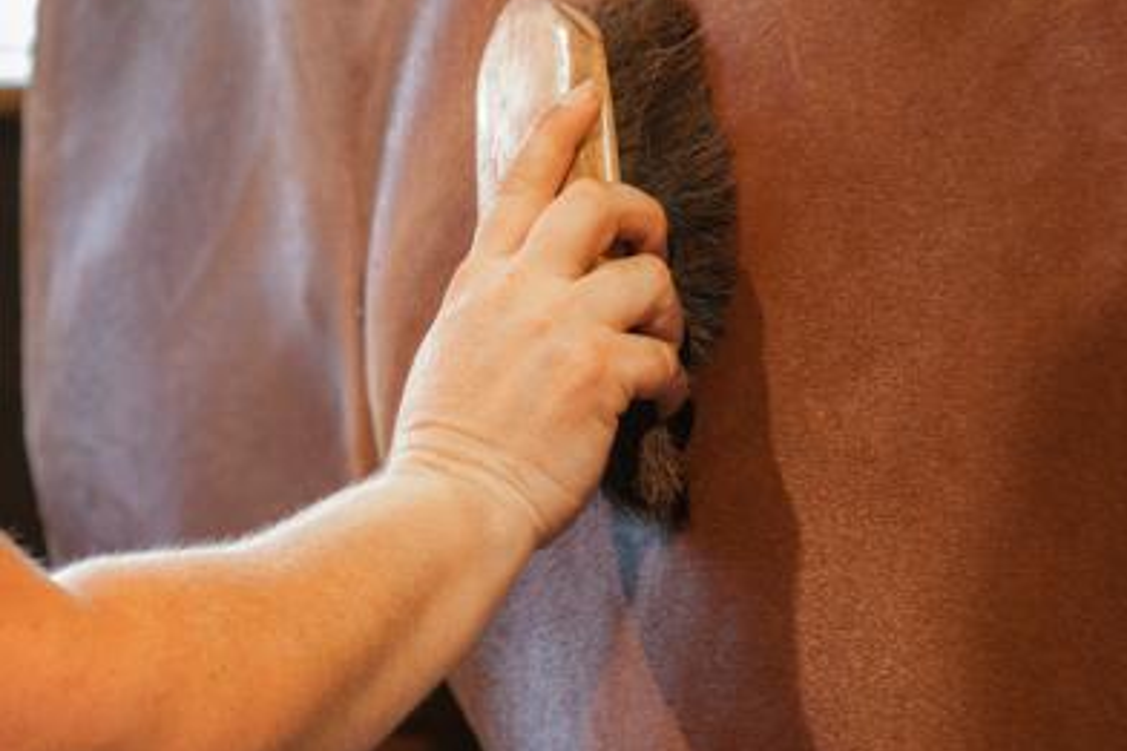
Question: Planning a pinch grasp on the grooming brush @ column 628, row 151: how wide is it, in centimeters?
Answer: 8.9 cm

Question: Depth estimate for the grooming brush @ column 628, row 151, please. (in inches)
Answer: 40.6 in

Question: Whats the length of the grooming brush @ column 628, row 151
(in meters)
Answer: 0.185 m

